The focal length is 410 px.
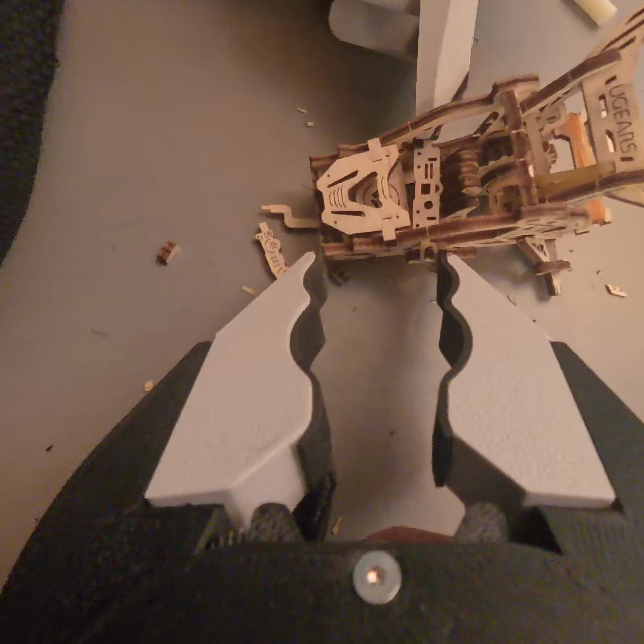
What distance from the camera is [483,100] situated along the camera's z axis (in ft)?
0.384

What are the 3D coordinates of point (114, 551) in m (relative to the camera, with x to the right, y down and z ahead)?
(-0.027, 0.030, 0.062)

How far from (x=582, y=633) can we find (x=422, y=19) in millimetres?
149

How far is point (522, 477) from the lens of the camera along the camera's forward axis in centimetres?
6.2

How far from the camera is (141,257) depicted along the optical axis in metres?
0.159

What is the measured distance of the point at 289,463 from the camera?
0.235 feet

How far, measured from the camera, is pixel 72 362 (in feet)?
0.499

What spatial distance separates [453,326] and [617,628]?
6.5 centimetres

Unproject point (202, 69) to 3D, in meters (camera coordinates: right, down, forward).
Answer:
(-0.049, -0.108, 0.176)

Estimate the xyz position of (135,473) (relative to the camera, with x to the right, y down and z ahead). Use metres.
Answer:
(-0.028, 0.023, 0.071)

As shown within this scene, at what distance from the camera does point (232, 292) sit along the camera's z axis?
15.7cm

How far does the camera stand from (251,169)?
16.7cm

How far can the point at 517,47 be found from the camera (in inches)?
7.16

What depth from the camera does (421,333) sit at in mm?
155

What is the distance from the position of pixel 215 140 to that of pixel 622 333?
18.6cm

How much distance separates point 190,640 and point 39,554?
28 mm
